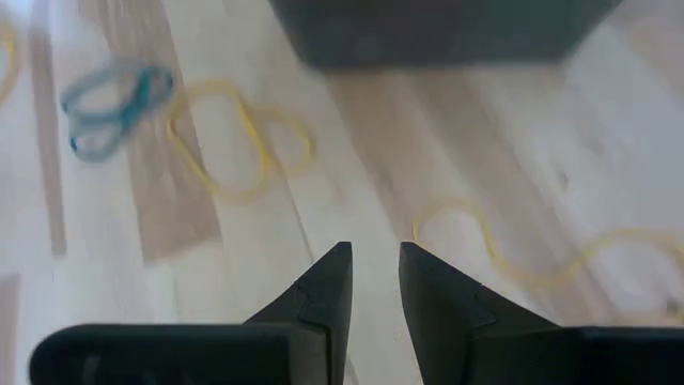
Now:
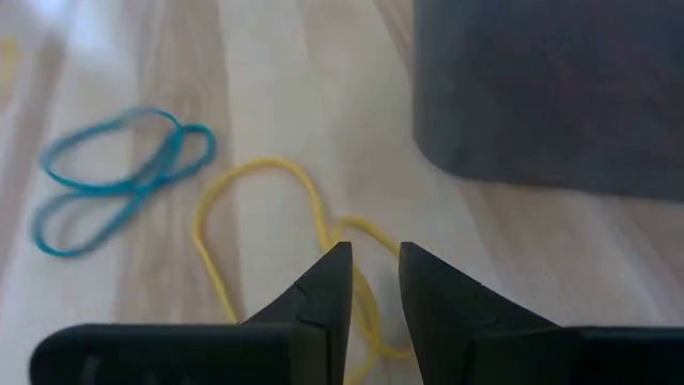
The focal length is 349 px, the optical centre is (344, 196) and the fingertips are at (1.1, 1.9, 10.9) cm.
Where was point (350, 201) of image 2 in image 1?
[262, 97]
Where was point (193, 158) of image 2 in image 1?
[160, 89]
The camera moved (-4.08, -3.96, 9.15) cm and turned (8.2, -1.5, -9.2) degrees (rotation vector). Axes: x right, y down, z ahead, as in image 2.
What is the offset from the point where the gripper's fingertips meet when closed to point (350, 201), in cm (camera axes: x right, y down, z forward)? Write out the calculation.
Match in image 1: (262, 97)
Lens distortion: small
Without the rotation = (262, 97) rotated by (-8.2, 1.5, 9.2) degrees = (286, 139)
Parallax in x = 286 - 350 = -64 px
Pixels from centre = 286 - 344 = -58 px
Depth = (focal length · move right - pixels from centre · move ahead) / parallax = (349 · (-4.08) - (-58) · 9.15) / (-64) = (-1423.92 - (-530.7)) / (-64) = -893.22 / (-64) = 14.0 cm
Right of the camera = (x - centre x) · depth / focal length = (350 - 344) · 14.0 / 349 = 0.2 cm
Down from the camera = (y - centre y) · depth / focal length = (201 - 196) · 14.0 / 349 = 0.2 cm
Offset = (right, down, depth) - fingertips = (0.2, 0.2, 14.0) - (1.1, 1.9, 10.9) = (-0.9, -1.7, 3.1) cm
Would the fingertips close on that exact spot? no
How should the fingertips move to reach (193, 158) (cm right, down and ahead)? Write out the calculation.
Match in image 1: (160, 89)
Lens distortion: small
Without the rotation = (160, 89) rotated by (-8.2, 1.5, 9.2) degrees = (193, 117)
Parallax in y = 117 - 158 = -41 px
Pixels from centre = 117 - 196 = -79 px
Depth = (focal length · move down - pixels from centre · move ahead) / parallax = (349 · (-3.96) - (-79) · 9.15) / (-41) = (-1382.04 - (-722.85)) / (-41) = -659.19 / (-41) = 16.1 cm
Right of the camera = (x - centre x) · depth / focal length = (193 - 344) · 16.1 / 349 = -7.0 cm
Down from the camera = (y - centre y) · depth / focal length = (158 - 196) · 16.1 / 349 = -1.8 cm
Offset = (right, down, depth) - fingertips = (-7.0, -1.8, 16.1) - (1.1, 1.9, 10.9) = (-8.1, -3.7, 5.2) cm
Would the fingertips close on that exact spot? no
